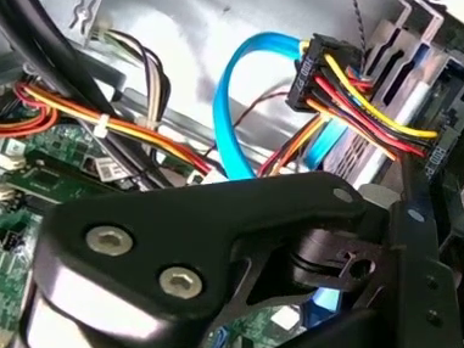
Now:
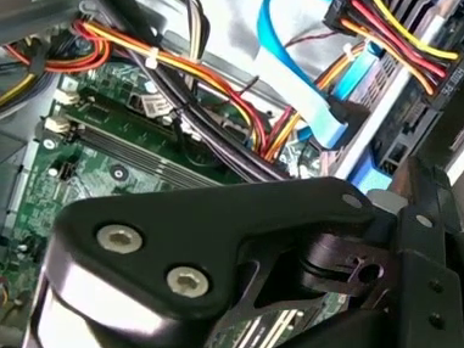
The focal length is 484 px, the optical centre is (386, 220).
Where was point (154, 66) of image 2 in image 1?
[103, 134]
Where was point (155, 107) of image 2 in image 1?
[111, 171]
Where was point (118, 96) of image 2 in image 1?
[71, 159]
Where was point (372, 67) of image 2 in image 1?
[347, 131]
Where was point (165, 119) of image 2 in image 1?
[123, 183]
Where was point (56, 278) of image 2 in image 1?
on the gripper
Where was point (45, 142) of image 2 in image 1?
out of view
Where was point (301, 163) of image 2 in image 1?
hidden
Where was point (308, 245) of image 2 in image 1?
on the gripper
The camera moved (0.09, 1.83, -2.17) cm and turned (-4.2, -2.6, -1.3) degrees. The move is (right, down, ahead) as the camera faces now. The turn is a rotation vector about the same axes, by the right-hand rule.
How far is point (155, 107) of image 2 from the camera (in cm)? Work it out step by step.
In image 1: (111, 171)
Lens distortion: small
Corrected for the turn = (111, 171) rotated by (4.2, 2.6, 1.3) degrees = (138, 131)
Shift in y = 131 - 107 = 24 px
Pixels from centre = 131 - 220 = -89 px
Depth = (focal length * move down - pixels from centre * move ahead) / shift = (484 * 1.83 - (-89) * (-2.17)) / 24 = (885.72 - 193.13) / 24 = 692.59 / 24 = 28.9 cm
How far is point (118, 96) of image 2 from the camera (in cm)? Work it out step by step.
In image 1: (71, 159)
Lens distortion: small
Corrected for the turn = (71, 159) rotated by (4.2, 2.6, 1.3) degrees = (100, 118)
Shift in y = 118 - 96 = 22 px
Pixels from centre = 118 - 220 = -102 px
Depth = (focal length * move down - pixels from centre * move ahead) / shift = (484 * 1.83 - (-102) * (-2.17)) / 22 = (885.72 - 221.34) / 22 = 664.38 / 22 = 30.2 cm
